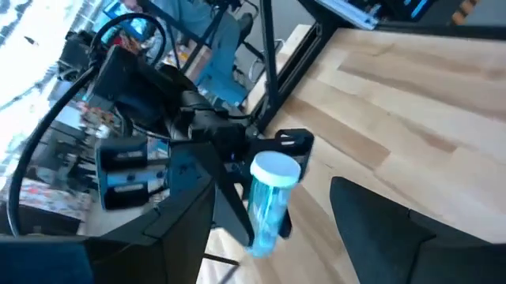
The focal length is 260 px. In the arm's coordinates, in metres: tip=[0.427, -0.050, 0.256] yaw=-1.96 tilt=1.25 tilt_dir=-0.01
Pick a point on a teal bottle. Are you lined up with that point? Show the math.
Teal bottle: at (268, 207)
Spot straight below the gripper: below the image
Offset right in the image ≈ -0.034 m
Offset up in the image ≈ 0.015 m
Image right, in the arm's axes = (cos(yaw), sin(yaw)) = (cos(-1.96), sin(-1.96)) = (-0.379, -0.925)
Image up, in the arm's axes = (-sin(yaw), cos(yaw)) = (0.925, -0.379)
Move = offset right · image right + offset up · image up = -0.034 · (-0.379, -0.925) + 0.015 · (0.925, -0.379) = (0.027, 0.026) m
Goal = tip + move = (0.427, -0.050) + (0.027, 0.026) = (0.454, -0.024) m
Distance to move = √(0.027² + 0.026²) = 0.037 m
Lined up (within 0.02 m)? 0.037 ≥ 0.02, so no
